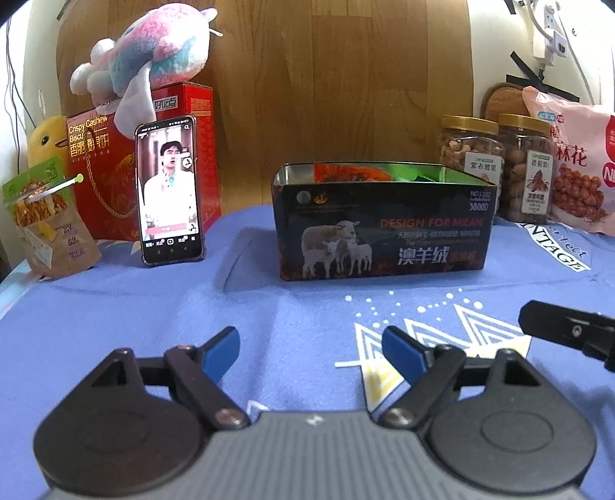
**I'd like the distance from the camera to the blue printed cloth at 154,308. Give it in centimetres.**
roughly 21.3 centimetres

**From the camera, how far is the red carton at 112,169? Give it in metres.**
roughly 0.291 metres

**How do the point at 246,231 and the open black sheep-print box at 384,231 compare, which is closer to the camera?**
the open black sheep-print box at 384,231

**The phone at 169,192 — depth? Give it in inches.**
roughly 10.7 inches

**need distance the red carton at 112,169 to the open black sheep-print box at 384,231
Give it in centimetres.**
roughly 34.3 centimetres

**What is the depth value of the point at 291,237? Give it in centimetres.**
roughly 23.0 centimetres

